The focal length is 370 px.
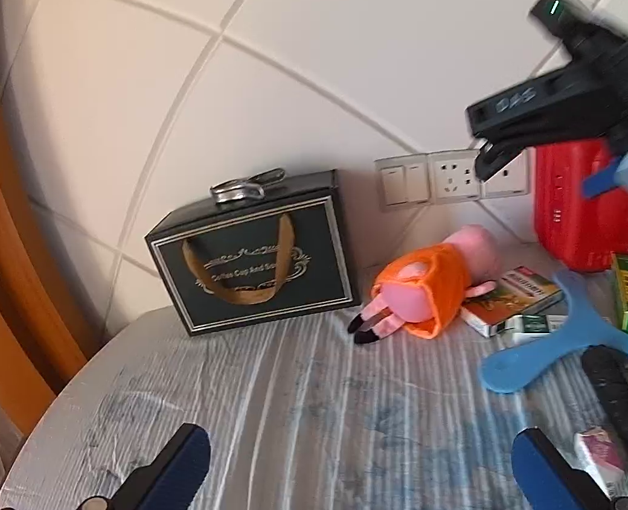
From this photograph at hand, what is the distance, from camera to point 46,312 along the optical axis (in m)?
0.553

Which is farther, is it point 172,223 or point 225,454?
point 172,223

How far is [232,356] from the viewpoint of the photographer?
0.486 metres

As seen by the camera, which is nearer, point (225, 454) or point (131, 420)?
point (225, 454)

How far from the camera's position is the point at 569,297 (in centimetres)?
38.3

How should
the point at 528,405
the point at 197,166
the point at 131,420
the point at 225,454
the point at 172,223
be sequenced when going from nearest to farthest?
the point at 528,405
the point at 225,454
the point at 131,420
the point at 172,223
the point at 197,166

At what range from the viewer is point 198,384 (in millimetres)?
450

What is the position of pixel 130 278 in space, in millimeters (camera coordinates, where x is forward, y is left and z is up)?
(647, 350, -31)

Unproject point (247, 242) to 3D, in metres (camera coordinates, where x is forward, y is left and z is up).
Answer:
(0.482, 0.086, 0.017)

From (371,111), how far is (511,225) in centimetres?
30.0

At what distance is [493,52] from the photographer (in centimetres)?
45.5

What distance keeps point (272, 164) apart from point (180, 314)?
26.4cm

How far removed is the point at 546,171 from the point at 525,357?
0.284 meters

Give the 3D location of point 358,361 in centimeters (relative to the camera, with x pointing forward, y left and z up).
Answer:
(42.1, -5.2, -12.5)

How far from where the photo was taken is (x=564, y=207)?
0.423 metres

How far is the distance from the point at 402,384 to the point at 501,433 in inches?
4.79

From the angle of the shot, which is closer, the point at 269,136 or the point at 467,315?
the point at 467,315

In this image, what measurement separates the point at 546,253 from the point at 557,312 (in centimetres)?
19.2

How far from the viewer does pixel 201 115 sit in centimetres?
52.4

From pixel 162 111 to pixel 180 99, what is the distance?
1.41 inches

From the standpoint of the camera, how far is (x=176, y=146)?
54.6cm

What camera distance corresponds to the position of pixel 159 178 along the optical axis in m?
0.568

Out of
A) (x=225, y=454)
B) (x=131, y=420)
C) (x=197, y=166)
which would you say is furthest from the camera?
(x=197, y=166)
